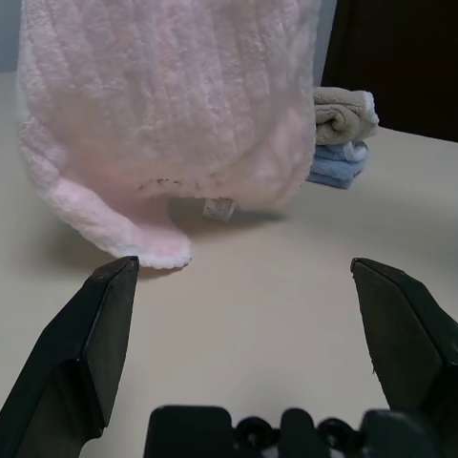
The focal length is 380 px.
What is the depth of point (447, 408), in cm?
7.4
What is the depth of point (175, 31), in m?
0.199
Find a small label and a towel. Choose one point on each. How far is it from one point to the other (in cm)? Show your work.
Small label: at (217, 209), depth ~ 32.2 cm
Towel: at (346, 118), depth ~ 38.7 cm
Gap across the image ~ 16.7 cm
Depth gap = 38.7 - 32.2 = 6.5 cm
Distance = sqrt(gap across the image**2 + depth gap**2) = sqrt(16.7**2 + 6.5**2) = 17.9 cm
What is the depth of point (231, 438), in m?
0.057
